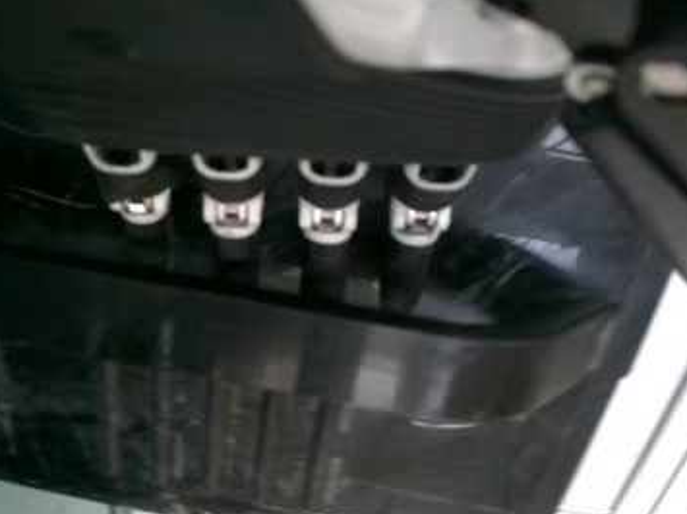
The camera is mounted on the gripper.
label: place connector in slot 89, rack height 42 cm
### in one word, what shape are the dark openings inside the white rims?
oval

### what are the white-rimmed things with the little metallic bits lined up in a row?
they look like black and white connectors or plug ends, though it's hard to be sure.

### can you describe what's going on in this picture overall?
it's a slightly blurry close-up of a shiny black surface with a row of black and white connector-like pieces on it. a dark gripper part with a pale patch hangs over the top, and there's a bright white area at the lower right.

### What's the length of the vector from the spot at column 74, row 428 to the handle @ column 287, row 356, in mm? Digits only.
77

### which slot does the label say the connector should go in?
slot 89

